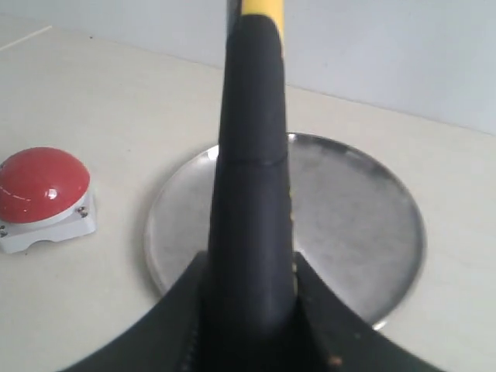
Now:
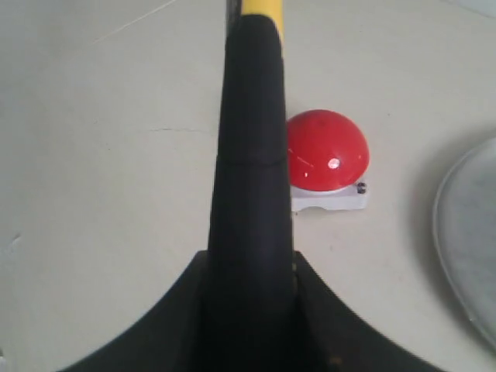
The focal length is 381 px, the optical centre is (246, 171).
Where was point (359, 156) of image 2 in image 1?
[77, 183]
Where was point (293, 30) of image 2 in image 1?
[55, 94]
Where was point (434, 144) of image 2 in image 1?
[167, 168]
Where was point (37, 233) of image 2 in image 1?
out of view
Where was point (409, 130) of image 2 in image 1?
[148, 161]
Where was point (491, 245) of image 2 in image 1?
[199, 236]
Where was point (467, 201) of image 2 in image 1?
[184, 206]
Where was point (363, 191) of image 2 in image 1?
[85, 214]
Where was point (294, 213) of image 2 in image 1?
[28, 253]
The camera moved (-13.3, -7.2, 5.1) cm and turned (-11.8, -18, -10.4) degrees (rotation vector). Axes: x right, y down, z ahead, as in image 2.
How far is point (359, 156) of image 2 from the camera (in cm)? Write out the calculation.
In image 1: (77, 183)
Lens distortion: small
Corrected for the turn = (77, 183) rotated by (11.8, 18, 10.4) degrees = (212, 87)
Shift in x = 212 - 359 = -147 px
Pixels from centre = 212 - 246 = -34 px
Depth = (focal length × move right - pixels from centre × move ahead) / shift = (381 × (-13.3) - (-34) × 5.1) / (-147) = (-5067.3 - (-173.4)) / (-147) = -4893.9 / (-147) = 33.3 cm
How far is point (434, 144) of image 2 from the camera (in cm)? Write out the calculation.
In image 1: (167, 168)
Lens distortion: small
Corrected for the turn = (167, 168) rotated by (11.8, 18, 10.4) degrees = (296, 85)
Shift in x = 296 - 434 = -138 px
Pixels from centre = 296 - 246 = 50 px
Depth = (focal length × move right - pixels from centre × move ahead) / shift = (381 × (-13.3) - 50 × 5.1) / (-138) = (-5067.3 - 255) / (-138) = -5322.3 / (-138) = 38.6 cm
